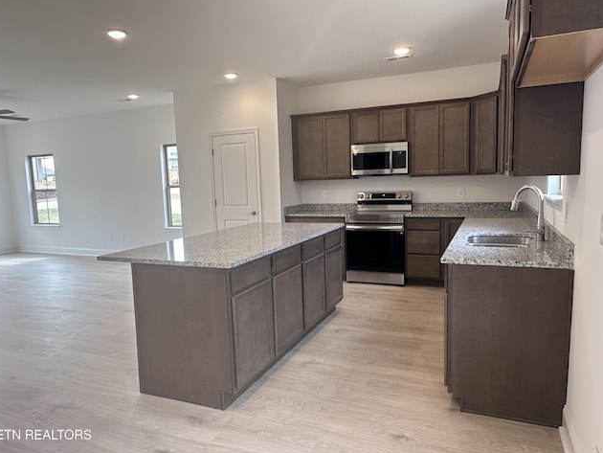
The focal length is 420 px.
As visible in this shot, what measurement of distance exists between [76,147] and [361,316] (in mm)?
6822

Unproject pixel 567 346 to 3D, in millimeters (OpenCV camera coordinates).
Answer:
(1311, 591, 2070)

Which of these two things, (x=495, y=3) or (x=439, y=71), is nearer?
(x=495, y=3)

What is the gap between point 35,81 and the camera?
507 cm

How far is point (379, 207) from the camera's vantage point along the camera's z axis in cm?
547

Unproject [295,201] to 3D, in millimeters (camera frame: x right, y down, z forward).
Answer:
(-86, -346, 5816)

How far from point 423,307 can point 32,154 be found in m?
8.34

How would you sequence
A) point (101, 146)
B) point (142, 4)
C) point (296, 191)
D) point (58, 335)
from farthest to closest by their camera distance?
point (101, 146), point (296, 191), point (58, 335), point (142, 4)

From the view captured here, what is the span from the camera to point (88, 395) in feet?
8.70

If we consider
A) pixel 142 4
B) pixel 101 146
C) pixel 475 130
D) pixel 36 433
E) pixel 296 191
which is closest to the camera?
pixel 36 433

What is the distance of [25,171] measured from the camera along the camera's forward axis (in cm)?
870

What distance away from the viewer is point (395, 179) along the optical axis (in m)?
5.51

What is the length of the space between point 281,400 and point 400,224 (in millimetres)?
2902

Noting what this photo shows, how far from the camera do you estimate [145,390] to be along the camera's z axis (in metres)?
2.64

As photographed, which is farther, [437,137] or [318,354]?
[437,137]

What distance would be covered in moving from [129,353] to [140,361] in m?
0.75

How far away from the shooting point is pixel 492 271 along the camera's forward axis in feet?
7.08

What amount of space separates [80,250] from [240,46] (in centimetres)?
627

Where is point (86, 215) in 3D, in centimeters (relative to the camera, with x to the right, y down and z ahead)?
(-421, -21, 819)

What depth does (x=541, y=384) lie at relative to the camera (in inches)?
84.2

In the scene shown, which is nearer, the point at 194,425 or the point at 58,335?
the point at 194,425

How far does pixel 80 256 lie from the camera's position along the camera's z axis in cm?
826

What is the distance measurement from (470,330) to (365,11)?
2464mm
